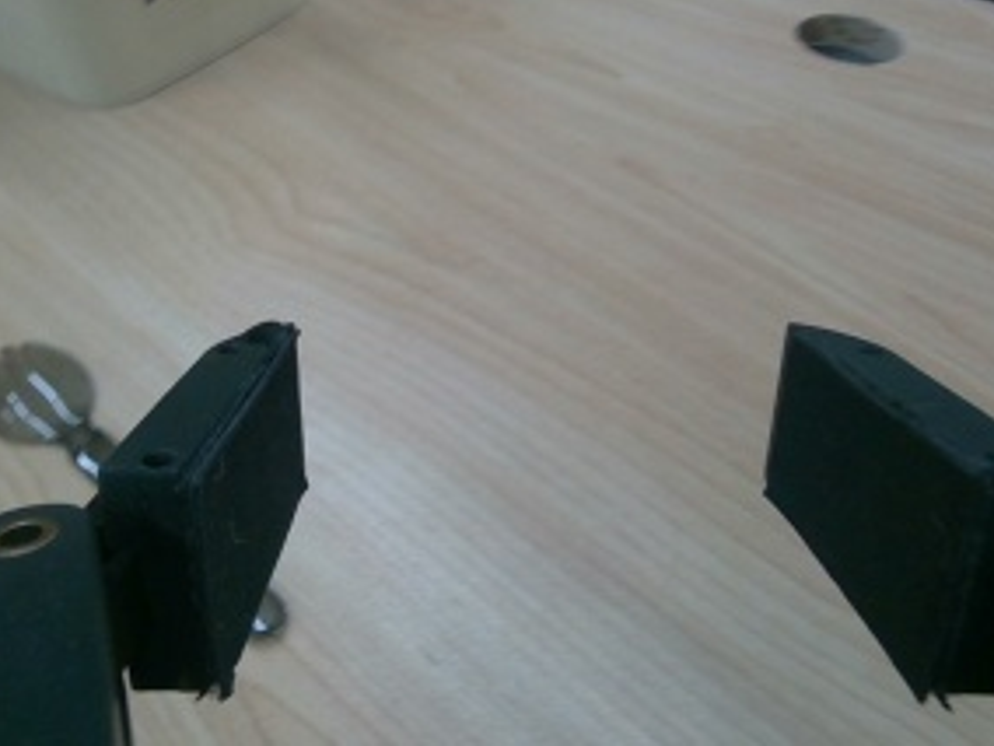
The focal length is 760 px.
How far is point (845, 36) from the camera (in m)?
0.379
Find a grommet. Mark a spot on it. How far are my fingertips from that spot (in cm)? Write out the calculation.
Where the fingertips would meet: at (531, 369), depth ≈ 11.2 cm
Grommet: at (852, 40), depth ≈ 37.7 cm
Ahead = object depth - fingertip depth = 37.7 - 11.2 = 26.5 cm
Right of the fingertips ≈ 18.1 cm
Down from the fingertips ≈ -14.8 cm
Total distance = sqrt(ahead^2 + right^2 + down^2) = sqrt(26.5^2 + 18.1^2 + (-14.8)^2) = 35.3 cm
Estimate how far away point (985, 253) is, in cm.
27.4
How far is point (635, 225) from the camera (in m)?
0.287
